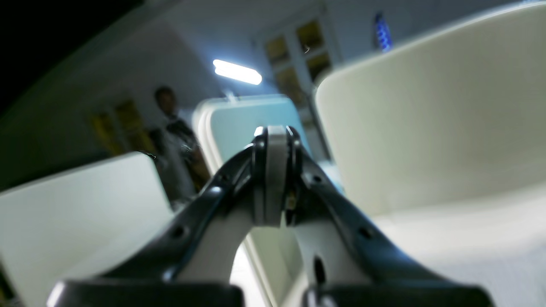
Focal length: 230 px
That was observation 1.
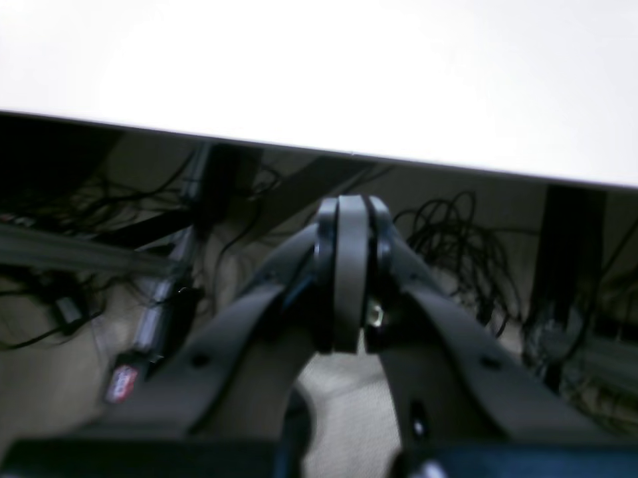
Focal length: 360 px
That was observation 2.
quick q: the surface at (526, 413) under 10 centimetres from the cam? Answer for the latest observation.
Yes.

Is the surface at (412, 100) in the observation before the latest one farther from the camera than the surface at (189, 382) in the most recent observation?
Yes.

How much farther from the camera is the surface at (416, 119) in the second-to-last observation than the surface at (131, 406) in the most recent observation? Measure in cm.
52.0 centimetres.

